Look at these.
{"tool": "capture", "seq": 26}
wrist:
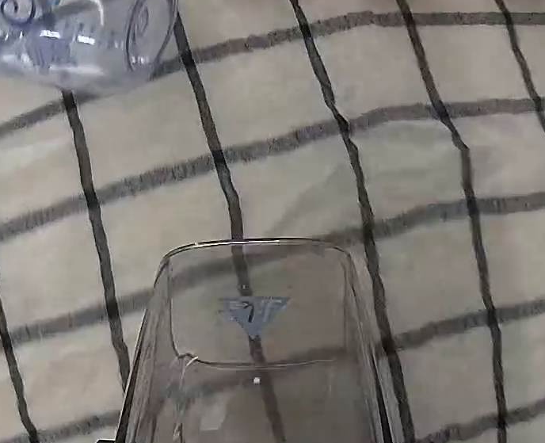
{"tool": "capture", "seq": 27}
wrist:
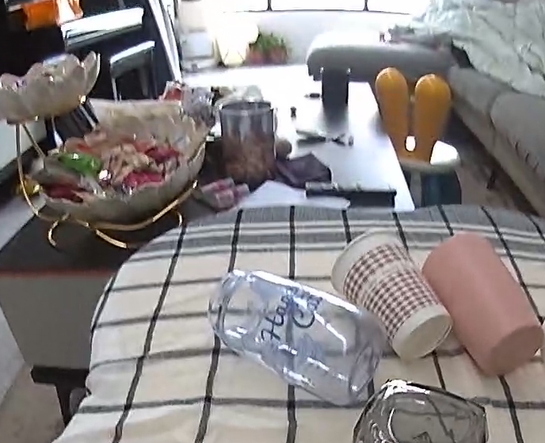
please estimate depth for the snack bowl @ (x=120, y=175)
Estimated at 73.6 cm.
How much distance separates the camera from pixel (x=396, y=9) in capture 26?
Its depth is about 22.9 cm.
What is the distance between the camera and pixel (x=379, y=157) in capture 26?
About 22.0 cm.
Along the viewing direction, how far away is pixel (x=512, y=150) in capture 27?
About 158.0 cm from the camera.
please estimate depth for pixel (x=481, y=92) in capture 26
It's roughly 22.6 cm from the lens.
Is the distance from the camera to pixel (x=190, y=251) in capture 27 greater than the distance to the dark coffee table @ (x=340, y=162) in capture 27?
No.
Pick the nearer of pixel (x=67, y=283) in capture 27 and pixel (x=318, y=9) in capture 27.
That would be pixel (x=67, y=283) in capture 27.
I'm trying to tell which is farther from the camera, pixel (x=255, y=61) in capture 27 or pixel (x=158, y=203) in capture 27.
Pixel (x=255, y=61) in capture 27, by depth.
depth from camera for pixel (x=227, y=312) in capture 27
About 35.2 cm.
